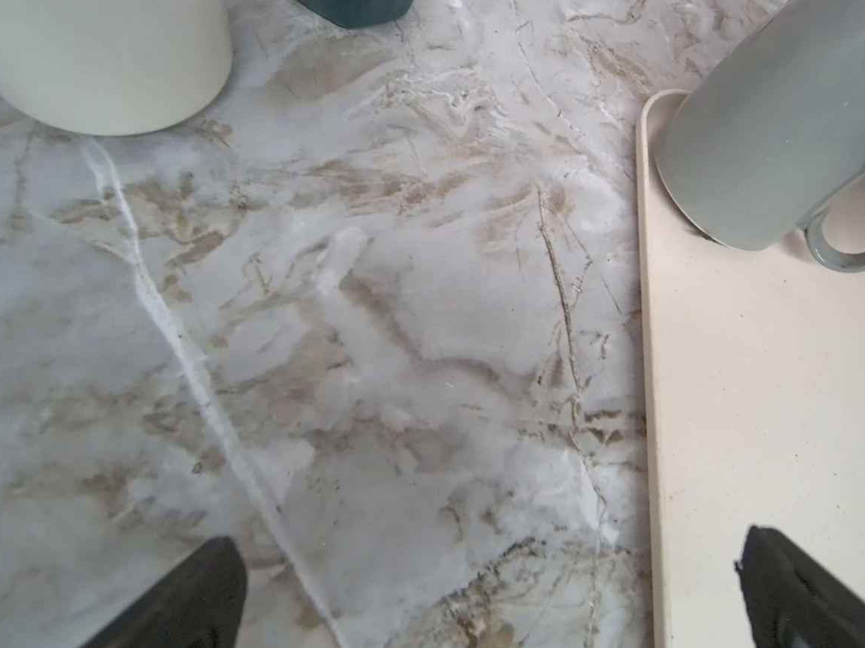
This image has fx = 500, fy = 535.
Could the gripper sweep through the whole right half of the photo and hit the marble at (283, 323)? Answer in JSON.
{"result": "no"}
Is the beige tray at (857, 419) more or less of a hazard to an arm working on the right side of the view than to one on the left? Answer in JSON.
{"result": "more"}
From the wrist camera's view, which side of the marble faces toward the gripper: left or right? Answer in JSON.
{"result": "right"}
